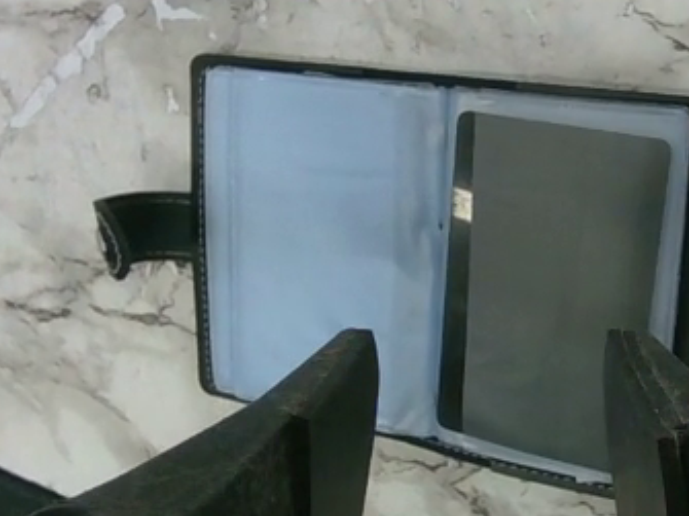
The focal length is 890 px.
How far is the black card holder at <467, 264> from where the picture was taken?
(a) 318 mm
(b) 224 mm
b
Check which of the spot at pixel <260, 336> and the spot at pixel <486, 136> is farther from the camera.
(a) the spot at pixel <260, 336>
(b) the spot at pixel <486, 136>
a
Kindly provide the distance between the black card holder at <467, 264> and the spot at pixel <260, 336>.
(a) 144 mm
(b) 70 mm
b
Guess how far the spot at pixel <350, 27> is from the lens.
(a) 123 mm
(b) 241 mm
b
Could you check which is nearer to the camera, the spot at pixel <29, 114> or the spot at pixel <301, 338>?
(a) the spot at pixel <301, 338>
(b) the spot at pixel <29, 114>
a
